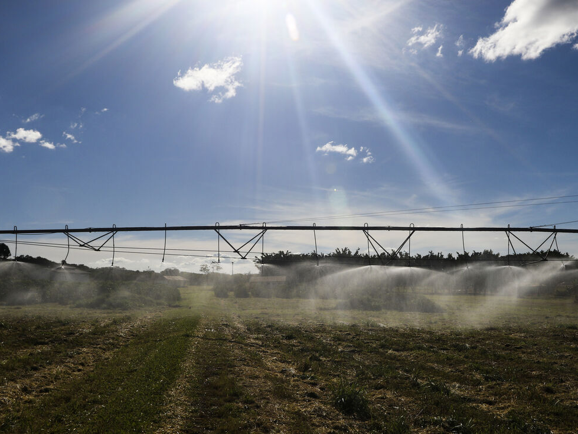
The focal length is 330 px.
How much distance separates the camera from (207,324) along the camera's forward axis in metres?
37.2

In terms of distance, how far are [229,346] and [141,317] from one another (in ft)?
79.4

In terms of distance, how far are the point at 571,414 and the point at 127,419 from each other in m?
16.1

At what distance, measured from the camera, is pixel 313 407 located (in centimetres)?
1359

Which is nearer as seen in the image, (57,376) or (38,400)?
(38,400)

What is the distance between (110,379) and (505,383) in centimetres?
1905

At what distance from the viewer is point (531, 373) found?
1715 centimetres

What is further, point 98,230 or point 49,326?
point 49,326

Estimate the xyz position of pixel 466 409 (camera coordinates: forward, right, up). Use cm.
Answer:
(1280, 691, -748)

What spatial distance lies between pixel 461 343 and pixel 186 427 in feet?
70.8

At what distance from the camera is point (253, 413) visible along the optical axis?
12.7 m

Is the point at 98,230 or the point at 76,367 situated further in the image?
the point at 98,230

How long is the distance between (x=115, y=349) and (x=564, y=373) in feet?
91.3

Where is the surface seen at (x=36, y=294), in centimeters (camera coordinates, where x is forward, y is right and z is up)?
(5556, -4143, -1288)

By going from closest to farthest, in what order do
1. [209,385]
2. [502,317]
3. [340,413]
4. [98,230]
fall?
[340,413] → [209,385] → [98,230] → [502,317]

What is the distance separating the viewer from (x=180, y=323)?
36660 mm

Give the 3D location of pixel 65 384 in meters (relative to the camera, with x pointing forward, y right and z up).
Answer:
(15.81, -10.46, -7.88)

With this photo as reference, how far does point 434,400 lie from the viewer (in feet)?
44.9

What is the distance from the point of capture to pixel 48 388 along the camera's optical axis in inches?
596

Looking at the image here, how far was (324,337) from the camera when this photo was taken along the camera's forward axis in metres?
28.8

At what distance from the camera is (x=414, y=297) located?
2305 inches

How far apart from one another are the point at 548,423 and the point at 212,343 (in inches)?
828

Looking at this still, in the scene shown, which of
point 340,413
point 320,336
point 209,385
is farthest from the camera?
point 320,336
